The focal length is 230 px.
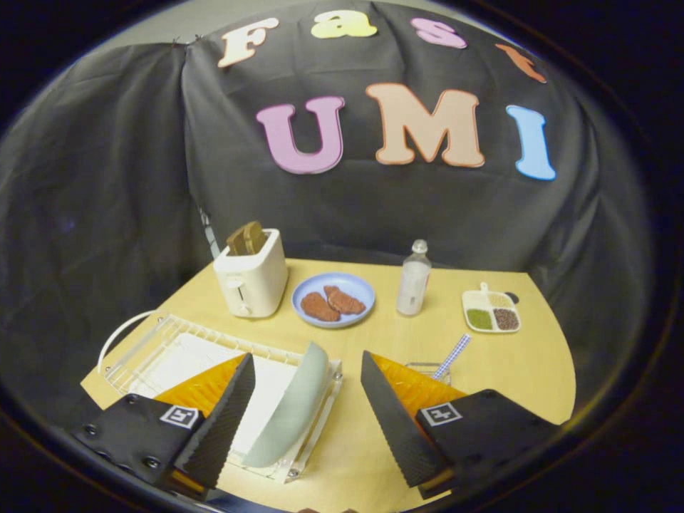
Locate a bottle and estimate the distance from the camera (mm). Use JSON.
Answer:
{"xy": [412, 280], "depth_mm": 475}

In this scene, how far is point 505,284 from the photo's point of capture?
608 millimetres

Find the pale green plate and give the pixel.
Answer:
(293,410)

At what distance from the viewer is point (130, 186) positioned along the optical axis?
472 millimetres

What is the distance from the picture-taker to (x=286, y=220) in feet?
2.752

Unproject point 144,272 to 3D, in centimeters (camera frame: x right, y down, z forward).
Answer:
(-65.8, 5.5, 57.8)

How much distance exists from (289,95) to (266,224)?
55.9 centimetres

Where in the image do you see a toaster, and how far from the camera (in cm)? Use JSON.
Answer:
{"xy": [251, 280], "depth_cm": 46.7}

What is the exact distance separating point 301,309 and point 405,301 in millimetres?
244

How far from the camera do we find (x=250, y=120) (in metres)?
0.632

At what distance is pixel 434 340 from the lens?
443 millimetres

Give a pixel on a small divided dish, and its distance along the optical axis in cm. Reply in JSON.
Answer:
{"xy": [491, 312], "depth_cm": 47.7}

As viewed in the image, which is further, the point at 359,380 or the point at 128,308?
the point at 128,308

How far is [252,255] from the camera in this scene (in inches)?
20.36

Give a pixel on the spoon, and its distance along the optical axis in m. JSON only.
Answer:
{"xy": [452, 355], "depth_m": 0.274}

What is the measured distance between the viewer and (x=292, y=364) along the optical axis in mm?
390

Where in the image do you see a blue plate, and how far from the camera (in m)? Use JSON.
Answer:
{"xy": [316, 285], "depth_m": 0.636}

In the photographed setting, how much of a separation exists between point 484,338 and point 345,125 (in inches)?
30.46

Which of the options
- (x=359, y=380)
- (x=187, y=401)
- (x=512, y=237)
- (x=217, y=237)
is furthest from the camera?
(x=217, y=237)

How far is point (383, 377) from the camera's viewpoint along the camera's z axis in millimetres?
104

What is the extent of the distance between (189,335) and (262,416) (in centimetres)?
29.5

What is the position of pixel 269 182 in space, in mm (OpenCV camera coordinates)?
(-250, -307, 762)

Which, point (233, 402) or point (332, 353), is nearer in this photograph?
point (233, 402)
